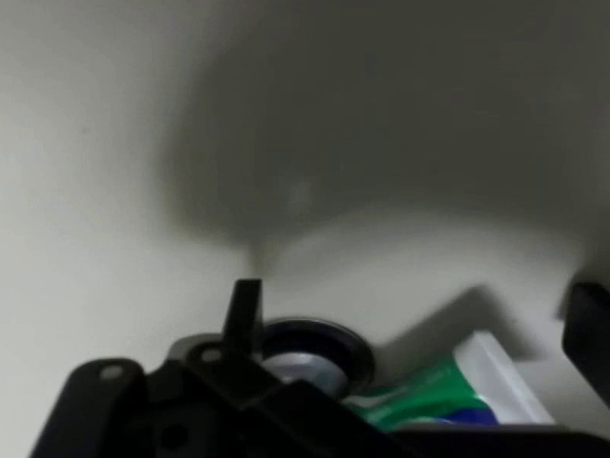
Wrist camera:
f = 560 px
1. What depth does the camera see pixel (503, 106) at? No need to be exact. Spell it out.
Thirteen centimetres
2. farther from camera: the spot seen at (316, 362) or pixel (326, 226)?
The spot seen at (316, 362)
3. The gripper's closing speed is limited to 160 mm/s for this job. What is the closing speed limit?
The gripper's closing speed is limited to 160 mm/s.
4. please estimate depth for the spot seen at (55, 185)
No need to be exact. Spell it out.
Fifteen centimetres
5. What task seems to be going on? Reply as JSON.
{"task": "picking up a tube", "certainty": "likely"}
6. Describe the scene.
A black gripper reaches over a plain, pale surface, with its parts showing along the bottom and right edges. Near the bottom are a round, dark-rimmed object with a silvery part and a colourful tube-like item with a white end. Soft, dark shadows fall across much of the surface.
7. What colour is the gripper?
Black
